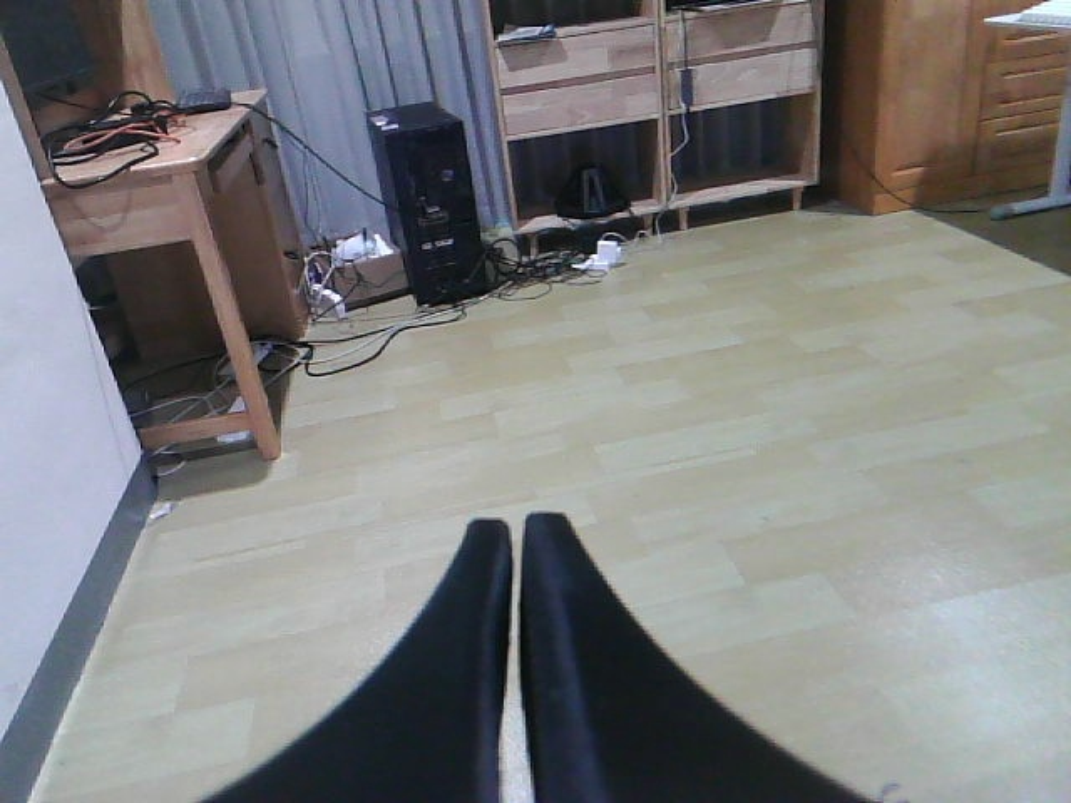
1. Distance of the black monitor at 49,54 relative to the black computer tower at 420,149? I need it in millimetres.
Roughly 1023 mm.
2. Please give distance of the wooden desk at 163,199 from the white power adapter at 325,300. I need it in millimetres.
Roughly 1100 mm.
